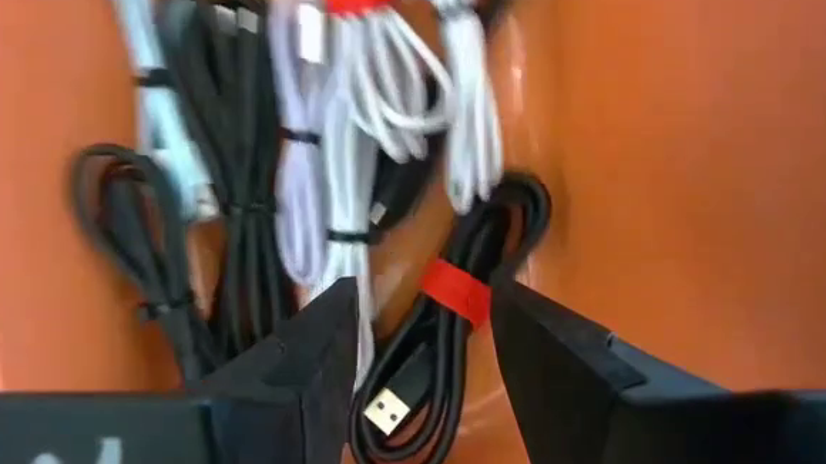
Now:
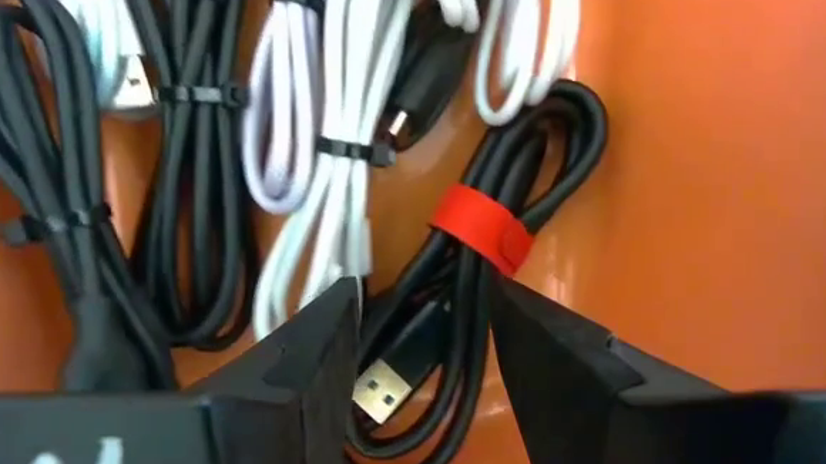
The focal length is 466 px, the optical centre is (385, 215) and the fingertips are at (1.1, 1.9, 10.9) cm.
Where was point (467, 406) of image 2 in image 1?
[452, 420]
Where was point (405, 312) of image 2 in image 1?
[403, 351]
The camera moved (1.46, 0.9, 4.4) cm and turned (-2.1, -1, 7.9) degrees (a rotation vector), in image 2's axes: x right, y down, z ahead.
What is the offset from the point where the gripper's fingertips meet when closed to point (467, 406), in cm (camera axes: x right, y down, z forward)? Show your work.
In image 1: (452, 420)
Lens distortion: small
Without the rotation = (452, 420) rotated by (2.1, 1, -7.9) degrees = (485, 389)
Shift in x = 485 − 467 = 18 px
Pixels from centre = 485 − 385 = 100 px
Depth = (focal length × move right − pixels from centre × move ahead) / shift = (466 × 1.46 − 100 × 4.4) / 18 = (680.36 − 440) / 18 = 240.36 / 18 = 13.4 cm
Right of the camera = (x − centre x) × depth / focal length = (467 − 385) × 13.4 / 466 = 2.4 cm
Down from the camera = (y − centre y) × depth / focal length = (406 − 215) × 13.4 / 466 = 5.5 cm
From the fingertips = (right, down, depth) − fingertips = (2.4, 5.5, 13.4) − (1.1, 1.9, 10.9) = (1.3, 3.6, 2.5) cm
Between the fingers? no
